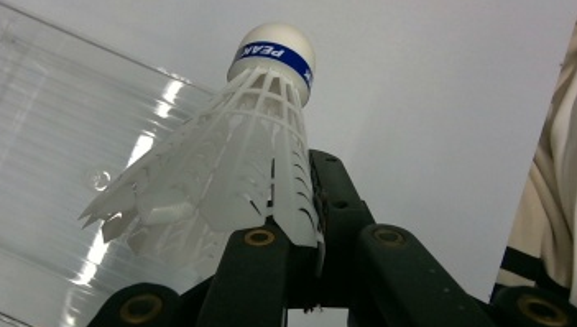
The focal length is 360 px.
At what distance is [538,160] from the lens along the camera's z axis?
35.2 cm

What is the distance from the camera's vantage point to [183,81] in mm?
278

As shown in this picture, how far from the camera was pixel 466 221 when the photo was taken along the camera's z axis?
11.21 inches

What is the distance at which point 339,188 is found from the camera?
96mm

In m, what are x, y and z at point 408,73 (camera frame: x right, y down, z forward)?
(0.097, -0.073, 0.296)

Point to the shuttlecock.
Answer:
(247, 161)

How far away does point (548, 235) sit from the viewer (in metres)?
0.345

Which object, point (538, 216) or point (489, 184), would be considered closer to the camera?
point (489, 184)

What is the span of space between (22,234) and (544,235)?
44.7 centimetres

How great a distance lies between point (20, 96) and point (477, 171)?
362mm

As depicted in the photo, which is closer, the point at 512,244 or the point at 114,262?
the point at 114,262

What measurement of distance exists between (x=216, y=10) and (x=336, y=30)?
0.099 meters

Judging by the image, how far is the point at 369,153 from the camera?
28.4 cm

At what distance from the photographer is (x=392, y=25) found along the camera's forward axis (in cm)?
30.1

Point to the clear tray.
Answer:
[12, 176]

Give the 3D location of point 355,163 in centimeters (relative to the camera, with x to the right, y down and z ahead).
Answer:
(5.2, 0.0, 28.2)

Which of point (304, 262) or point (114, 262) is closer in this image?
point (304, 262)

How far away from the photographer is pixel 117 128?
267 mm

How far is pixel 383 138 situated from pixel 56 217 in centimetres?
25.7
